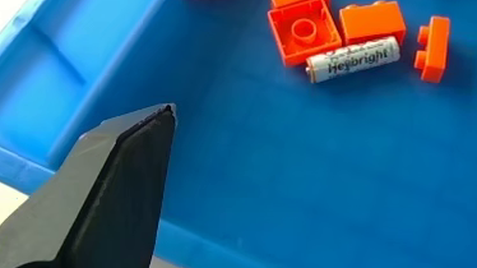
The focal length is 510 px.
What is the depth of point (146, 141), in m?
0.087
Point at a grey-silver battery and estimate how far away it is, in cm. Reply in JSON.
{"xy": [364, 56], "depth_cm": 23.9}
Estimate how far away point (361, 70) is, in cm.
25.0
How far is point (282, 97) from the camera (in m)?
0.245
